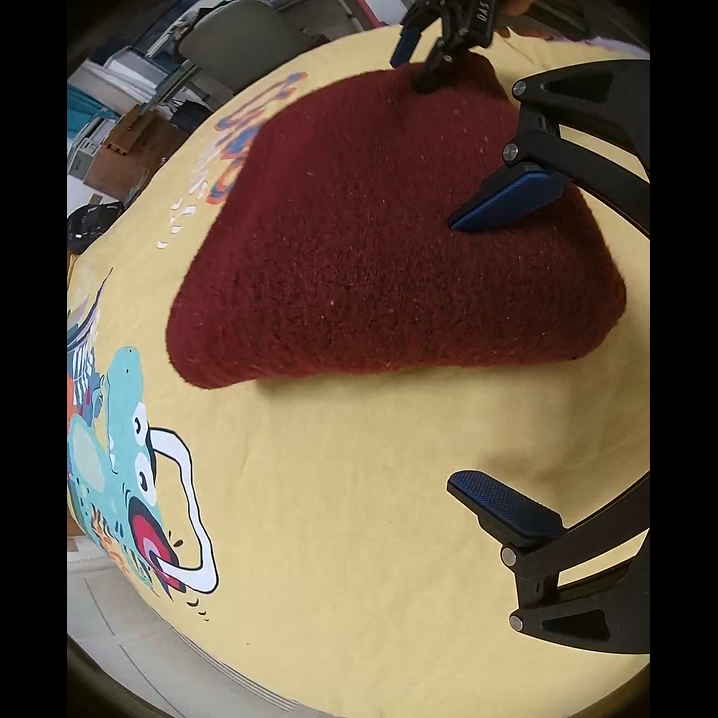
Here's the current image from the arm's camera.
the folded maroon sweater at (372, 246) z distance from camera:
11cm
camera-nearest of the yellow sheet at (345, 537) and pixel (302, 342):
Pixel (302, 342)
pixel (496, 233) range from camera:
10cm
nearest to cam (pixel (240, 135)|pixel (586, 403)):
Pixel (586, 403)
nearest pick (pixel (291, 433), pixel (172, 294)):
Pixel (291, 433)
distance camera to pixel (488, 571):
13cm
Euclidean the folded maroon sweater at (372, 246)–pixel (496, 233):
5cm
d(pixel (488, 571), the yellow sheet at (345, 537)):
11cm
